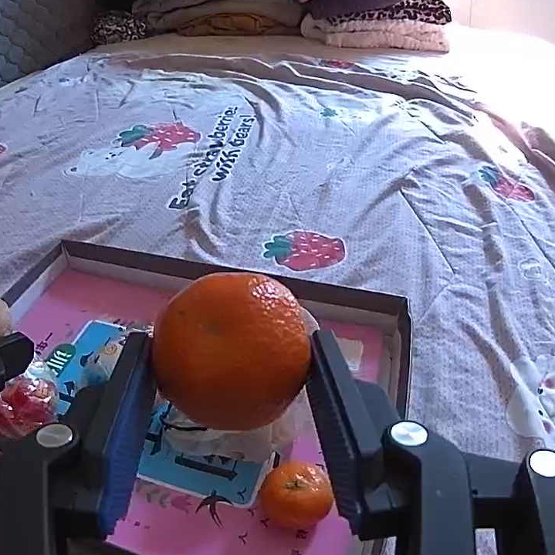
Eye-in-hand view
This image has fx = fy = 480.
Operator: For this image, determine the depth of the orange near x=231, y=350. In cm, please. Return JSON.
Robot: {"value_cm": 10.1}
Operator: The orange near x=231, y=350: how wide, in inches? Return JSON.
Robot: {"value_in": 1.4}
